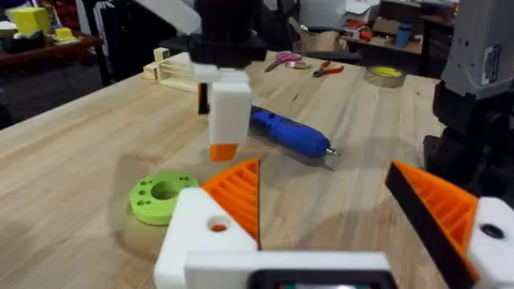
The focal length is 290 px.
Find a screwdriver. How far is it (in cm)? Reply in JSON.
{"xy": [293, 135], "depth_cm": 48.3}
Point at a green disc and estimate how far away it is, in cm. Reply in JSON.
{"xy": [154, 193], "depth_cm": 38.7}
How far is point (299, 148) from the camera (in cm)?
48.0
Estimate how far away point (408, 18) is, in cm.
207.2
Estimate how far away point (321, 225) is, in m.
0.37
